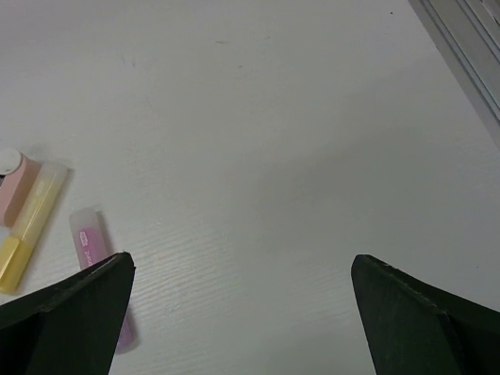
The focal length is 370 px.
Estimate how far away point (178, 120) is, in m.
0.33
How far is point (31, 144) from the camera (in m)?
0.35
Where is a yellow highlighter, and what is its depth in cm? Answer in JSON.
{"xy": [3, 278], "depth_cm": 29.2}
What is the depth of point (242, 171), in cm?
30.8
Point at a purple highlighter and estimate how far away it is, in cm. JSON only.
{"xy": [91, 247], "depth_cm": 29.2}
